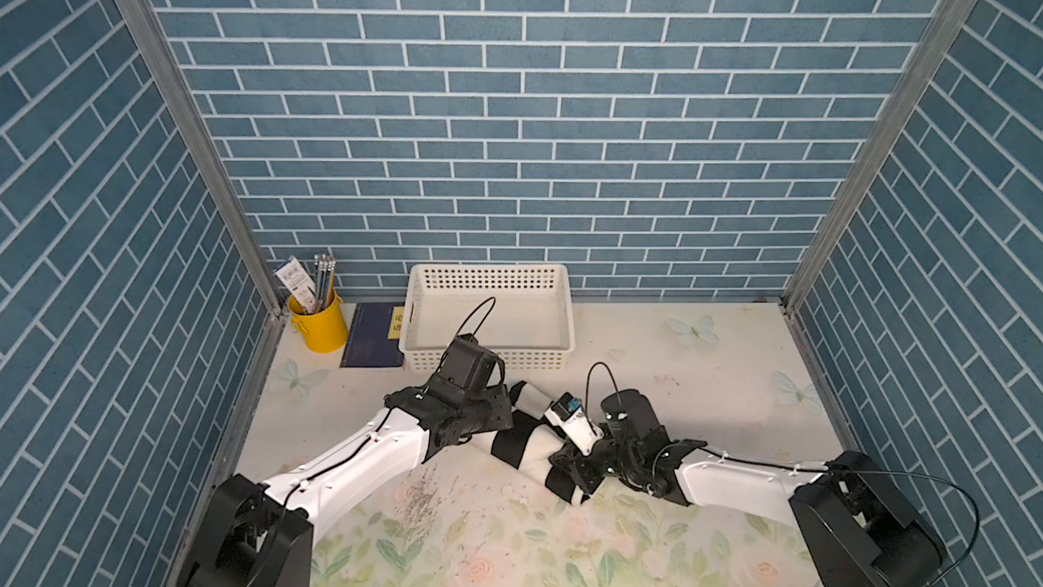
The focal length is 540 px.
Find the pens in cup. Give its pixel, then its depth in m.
(325, 265), 1.047 m
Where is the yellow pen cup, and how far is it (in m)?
(324, 329), 1.079 m
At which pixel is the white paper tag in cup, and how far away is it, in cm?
(293, 275), 105.4 cm
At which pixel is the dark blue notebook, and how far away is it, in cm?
(367, 343), 113.8 cm
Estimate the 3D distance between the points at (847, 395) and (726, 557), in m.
0.458
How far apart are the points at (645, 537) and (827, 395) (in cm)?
54.8
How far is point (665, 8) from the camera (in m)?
0.810
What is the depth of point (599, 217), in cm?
109.6
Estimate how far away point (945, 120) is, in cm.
84.0
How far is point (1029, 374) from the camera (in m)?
0.701
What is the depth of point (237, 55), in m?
0.858
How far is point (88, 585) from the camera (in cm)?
71.7
